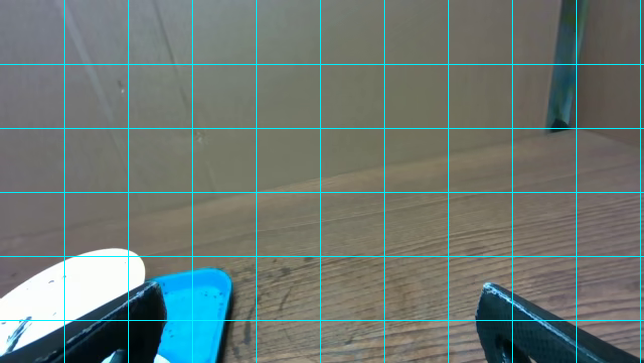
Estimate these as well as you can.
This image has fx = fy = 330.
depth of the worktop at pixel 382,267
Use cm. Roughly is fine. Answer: Approximately 38 cm.
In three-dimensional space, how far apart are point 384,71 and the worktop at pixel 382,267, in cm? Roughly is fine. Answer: Approximately 36 cm.
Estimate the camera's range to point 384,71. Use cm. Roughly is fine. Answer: Approximately 59 cm.
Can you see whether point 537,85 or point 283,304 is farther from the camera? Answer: Point 537,85.
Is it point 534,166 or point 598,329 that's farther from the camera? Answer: Point 534,166.
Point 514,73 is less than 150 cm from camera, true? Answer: Yes.
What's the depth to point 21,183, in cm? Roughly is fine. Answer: Approximately 60 cm.
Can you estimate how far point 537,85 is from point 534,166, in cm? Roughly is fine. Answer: Approximately 19 cm.
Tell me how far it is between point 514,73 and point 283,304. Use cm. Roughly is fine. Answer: Approximately 58 cm.
